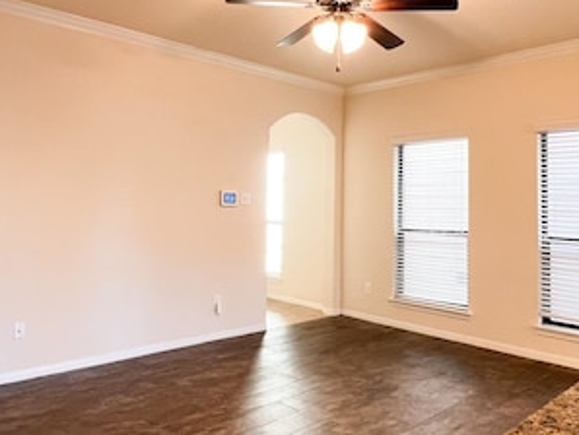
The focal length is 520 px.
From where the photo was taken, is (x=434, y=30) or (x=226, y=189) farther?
(x=226, y=189)

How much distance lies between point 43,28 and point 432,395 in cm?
404

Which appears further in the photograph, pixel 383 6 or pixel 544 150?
pixel 544 150

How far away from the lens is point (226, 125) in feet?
16.8

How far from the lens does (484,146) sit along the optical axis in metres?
4.98

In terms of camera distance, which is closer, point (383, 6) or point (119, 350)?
point (383, 6)

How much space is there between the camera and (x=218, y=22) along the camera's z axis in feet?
13.2

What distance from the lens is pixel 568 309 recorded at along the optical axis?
180 inches

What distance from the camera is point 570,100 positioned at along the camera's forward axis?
14.4 feet

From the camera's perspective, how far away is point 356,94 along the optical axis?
618 cm

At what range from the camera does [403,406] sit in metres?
3.63

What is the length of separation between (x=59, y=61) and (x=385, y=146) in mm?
3521

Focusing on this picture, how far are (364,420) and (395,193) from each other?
300 centimetres

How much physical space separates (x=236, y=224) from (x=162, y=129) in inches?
48.4

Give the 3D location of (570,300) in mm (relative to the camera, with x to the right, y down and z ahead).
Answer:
(2446, 695, 4565)

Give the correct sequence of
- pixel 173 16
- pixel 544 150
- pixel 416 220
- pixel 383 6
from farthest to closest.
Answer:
pixel 416 220
pixel 544 150
pixel 173 16
pixel 383 6

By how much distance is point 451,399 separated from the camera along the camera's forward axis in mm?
3779

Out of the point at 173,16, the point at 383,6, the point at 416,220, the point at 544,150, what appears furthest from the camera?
the point at 416,220

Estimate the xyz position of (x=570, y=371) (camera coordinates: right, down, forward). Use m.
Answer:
(2.35, 1.26, 4.43)

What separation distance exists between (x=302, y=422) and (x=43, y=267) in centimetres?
229

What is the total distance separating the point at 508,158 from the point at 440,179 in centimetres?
80

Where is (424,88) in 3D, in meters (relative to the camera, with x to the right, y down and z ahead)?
(1.46, -1.42, 5.46)

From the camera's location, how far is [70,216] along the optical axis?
4180mm
